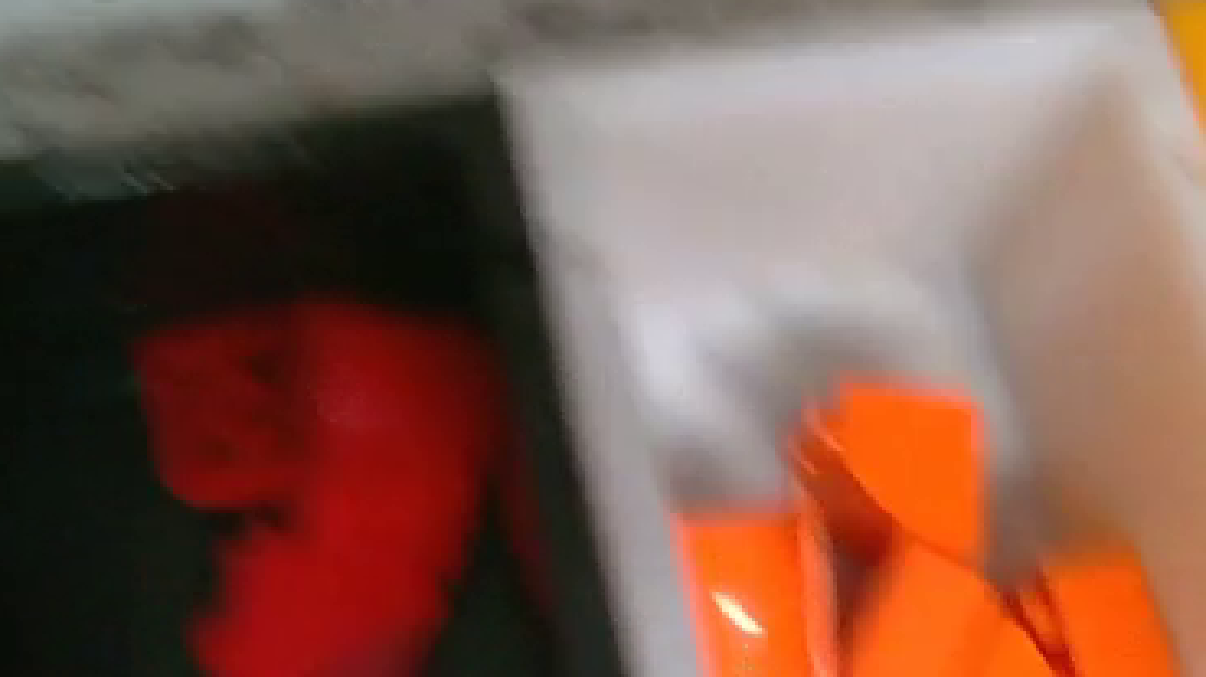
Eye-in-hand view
I'm about to grab the orange lego at 887,462. How wide is it (cm)? Return JSON. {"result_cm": 3.6}
Now find how far the white bin at 962,204 is from the orange lego at 887,462. I need it in cm. Return JSON. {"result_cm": 6.5}
What's the z-distance of the orange lego at 887,462 from the camera (cm)? Return JSON. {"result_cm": 25.0}
